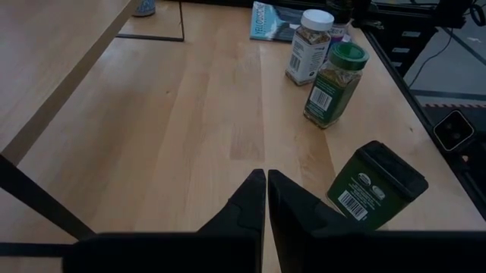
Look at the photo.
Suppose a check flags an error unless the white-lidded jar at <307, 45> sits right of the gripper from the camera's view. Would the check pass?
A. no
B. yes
B
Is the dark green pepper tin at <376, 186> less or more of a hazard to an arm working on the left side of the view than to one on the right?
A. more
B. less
B
